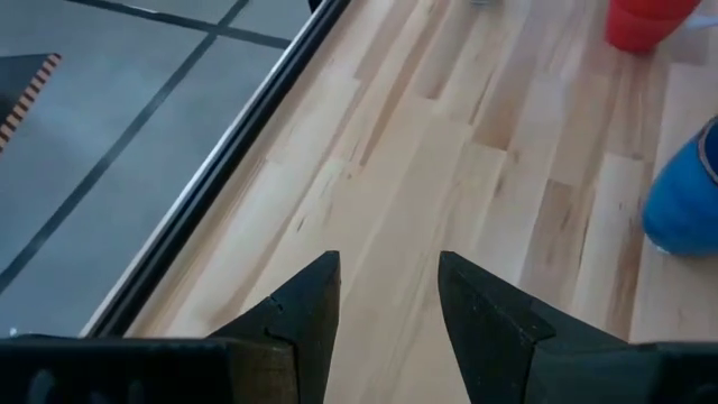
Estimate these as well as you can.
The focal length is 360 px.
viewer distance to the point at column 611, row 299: 12 in
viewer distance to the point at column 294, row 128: 17 in
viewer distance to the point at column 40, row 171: 66 in
